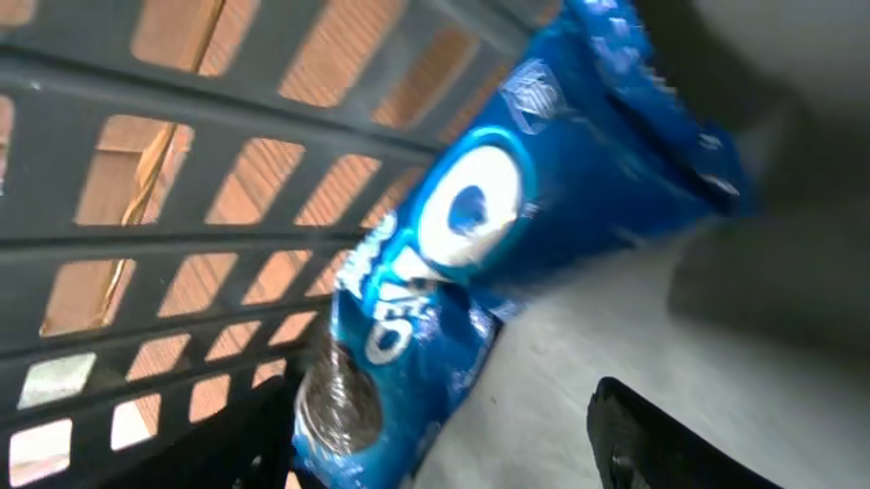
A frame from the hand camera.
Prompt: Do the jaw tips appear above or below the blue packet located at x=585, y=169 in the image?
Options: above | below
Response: below

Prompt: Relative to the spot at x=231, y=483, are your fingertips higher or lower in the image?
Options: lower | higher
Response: higher

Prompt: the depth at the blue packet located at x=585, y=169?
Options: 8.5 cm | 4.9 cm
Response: 8.5 cm

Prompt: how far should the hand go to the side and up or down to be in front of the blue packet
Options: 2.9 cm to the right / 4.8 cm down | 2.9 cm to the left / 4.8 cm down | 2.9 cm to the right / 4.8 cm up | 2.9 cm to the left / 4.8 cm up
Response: 2.9 cm to the right / 4.8 cm up

